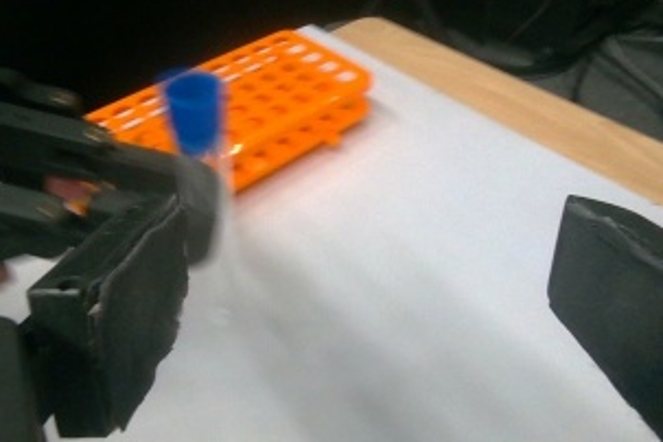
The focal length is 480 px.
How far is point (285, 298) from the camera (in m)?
0.301
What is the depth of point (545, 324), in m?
0.275
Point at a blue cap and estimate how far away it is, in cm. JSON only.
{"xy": [193, 92], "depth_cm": 12.1}
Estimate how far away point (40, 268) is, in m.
0.332
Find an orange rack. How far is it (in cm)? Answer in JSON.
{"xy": [296, 86], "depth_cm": 38.3}
